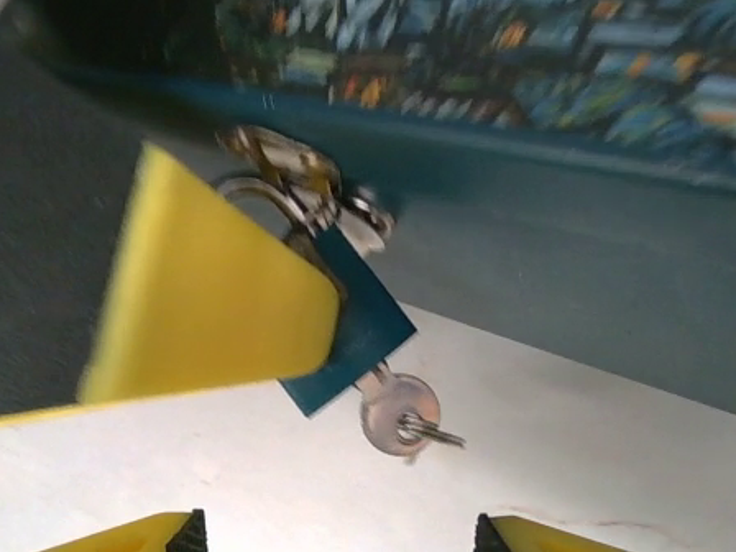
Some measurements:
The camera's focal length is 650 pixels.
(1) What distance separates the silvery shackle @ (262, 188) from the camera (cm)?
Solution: 10.9
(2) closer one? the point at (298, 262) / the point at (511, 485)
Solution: point at (298, 262)
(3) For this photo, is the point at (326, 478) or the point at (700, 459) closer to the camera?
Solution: point at (700, 459)
